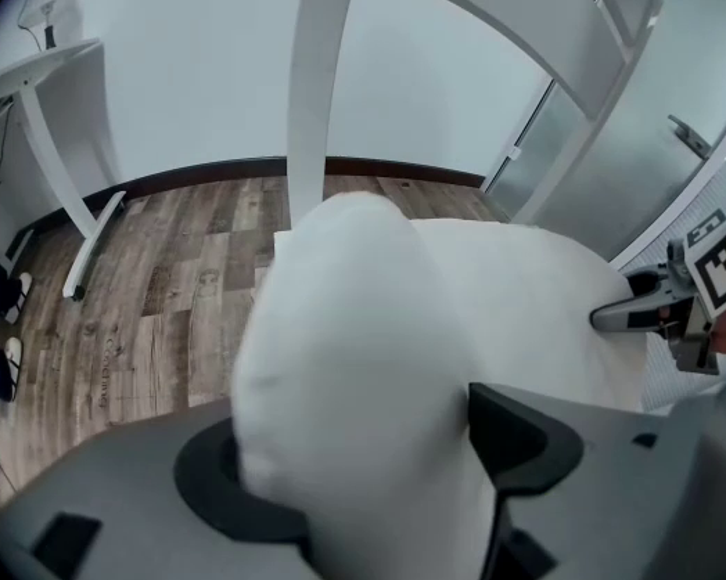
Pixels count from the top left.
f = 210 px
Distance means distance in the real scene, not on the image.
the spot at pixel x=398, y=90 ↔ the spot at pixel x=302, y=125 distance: 1048 mm.
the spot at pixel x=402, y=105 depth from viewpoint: 809 mm.
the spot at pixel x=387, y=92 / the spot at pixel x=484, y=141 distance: 720 mm.
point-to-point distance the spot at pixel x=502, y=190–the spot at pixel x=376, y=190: 951 mm.
